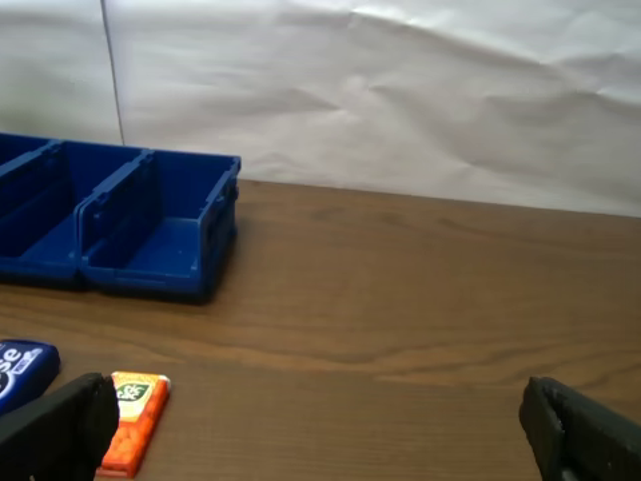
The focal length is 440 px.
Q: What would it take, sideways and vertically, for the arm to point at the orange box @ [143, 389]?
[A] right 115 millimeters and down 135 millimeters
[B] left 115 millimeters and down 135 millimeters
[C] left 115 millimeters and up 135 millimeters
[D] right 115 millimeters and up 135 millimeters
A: B
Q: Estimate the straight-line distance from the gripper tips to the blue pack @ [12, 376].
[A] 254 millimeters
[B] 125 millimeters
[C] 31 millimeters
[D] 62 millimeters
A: A
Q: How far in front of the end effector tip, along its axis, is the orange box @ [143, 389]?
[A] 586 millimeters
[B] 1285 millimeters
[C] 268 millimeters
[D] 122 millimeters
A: D
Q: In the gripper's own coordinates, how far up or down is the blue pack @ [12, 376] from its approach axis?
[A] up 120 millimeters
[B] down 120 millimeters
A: B
